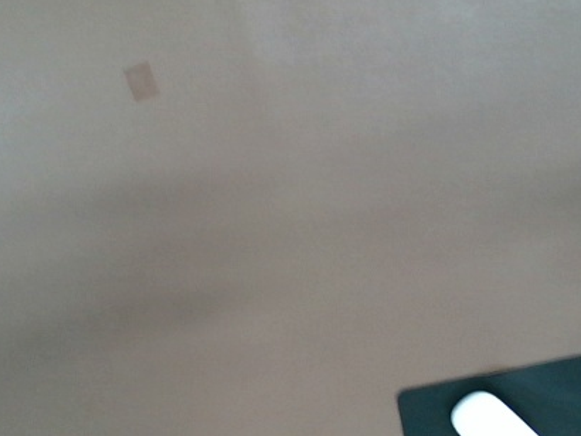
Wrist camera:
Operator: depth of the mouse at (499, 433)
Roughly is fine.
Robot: ~554mm
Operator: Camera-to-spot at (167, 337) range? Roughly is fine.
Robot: ~549mm
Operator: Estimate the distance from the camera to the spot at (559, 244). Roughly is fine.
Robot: ~534mm
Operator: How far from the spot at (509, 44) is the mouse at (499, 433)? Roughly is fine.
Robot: ~380mm
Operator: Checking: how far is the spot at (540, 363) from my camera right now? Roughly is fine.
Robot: ~562mm
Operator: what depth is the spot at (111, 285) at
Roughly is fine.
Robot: ~535mm
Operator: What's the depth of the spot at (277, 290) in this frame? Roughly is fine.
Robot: ~540mm
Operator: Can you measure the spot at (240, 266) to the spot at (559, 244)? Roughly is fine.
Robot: ~310mm
